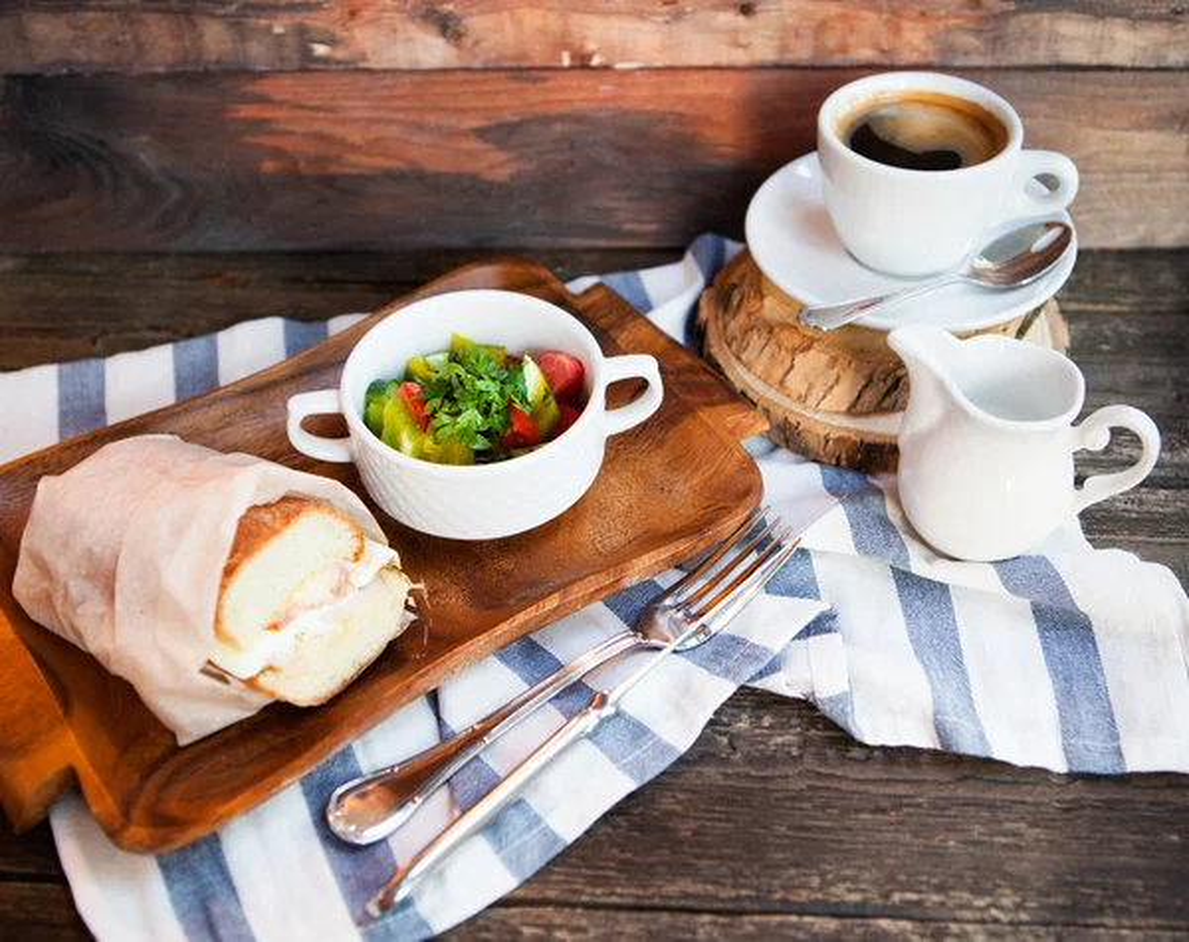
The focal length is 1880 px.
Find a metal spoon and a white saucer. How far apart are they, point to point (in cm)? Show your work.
Metal spoon: at (975, 268), depth ~ 82.8 cm
White saucer: at (839, 278), depth ~ 83.8 cm
Gap across the image ~ 5.9 cm
Depth gap = 83.8 - 82.8 = 1.0 cm
Total distance = sqrt(gap across the image**2 + depth gap**2) = sqrt(5.9**2 + 1.0**2) = 6.0 cm
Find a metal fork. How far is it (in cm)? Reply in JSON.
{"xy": [438, 762], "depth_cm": 71.3}
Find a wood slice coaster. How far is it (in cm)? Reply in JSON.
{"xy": [823, 367], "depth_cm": 82.2}
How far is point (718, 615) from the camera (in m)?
0.762
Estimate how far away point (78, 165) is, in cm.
94.1
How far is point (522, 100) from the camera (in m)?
0.915
